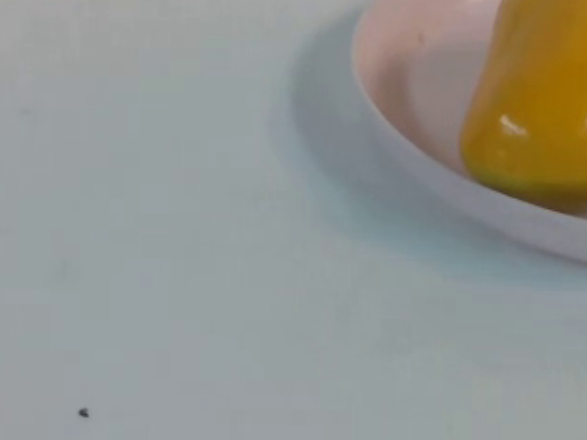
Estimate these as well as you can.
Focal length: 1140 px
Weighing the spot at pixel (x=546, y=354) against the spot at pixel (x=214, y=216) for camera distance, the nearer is the spot at pixel (x=546, y=354).
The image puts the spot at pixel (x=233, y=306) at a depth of 32 cm.
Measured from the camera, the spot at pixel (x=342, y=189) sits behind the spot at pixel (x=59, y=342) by 5 cm.
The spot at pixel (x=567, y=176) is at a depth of 32 cm.
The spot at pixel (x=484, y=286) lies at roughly 32 cm from the camera.
